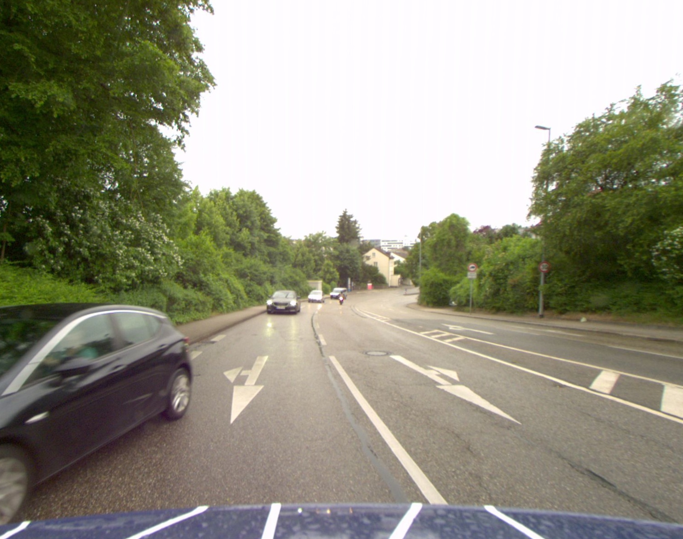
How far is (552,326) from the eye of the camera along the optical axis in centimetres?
2056

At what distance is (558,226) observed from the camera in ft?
67.9

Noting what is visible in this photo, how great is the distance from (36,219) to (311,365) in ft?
28.5

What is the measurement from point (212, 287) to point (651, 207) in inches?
756

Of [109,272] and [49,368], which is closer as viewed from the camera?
[49,368]

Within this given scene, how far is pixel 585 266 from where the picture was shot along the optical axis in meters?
22.7

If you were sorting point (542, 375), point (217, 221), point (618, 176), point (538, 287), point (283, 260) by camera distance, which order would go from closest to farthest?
point (542, 375)
point (618, 176)
point (538, 287)
point (217, 221)
point (283, 260)

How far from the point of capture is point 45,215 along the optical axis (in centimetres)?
1027

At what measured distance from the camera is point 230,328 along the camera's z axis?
15.7m

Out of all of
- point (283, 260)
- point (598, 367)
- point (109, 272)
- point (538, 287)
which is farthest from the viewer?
point (283, 260)

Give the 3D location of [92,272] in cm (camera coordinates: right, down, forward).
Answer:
(-701, 6, 1069)

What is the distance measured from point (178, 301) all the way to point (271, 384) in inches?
381

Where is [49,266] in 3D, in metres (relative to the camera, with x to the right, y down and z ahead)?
(-7.72, -0.08, 9.89)

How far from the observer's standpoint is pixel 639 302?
759 inches

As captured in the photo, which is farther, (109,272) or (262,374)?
(109,272)

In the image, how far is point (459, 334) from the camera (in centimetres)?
1638

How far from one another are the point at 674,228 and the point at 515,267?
1148 cm

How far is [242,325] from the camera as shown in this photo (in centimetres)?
1782

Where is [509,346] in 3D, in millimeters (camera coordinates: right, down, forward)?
(4903, 2368, 13439)

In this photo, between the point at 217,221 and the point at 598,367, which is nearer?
the point at 598,367

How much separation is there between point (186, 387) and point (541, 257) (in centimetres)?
2352

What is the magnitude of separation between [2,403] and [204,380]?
16.9ft

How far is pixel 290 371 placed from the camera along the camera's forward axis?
8531mm
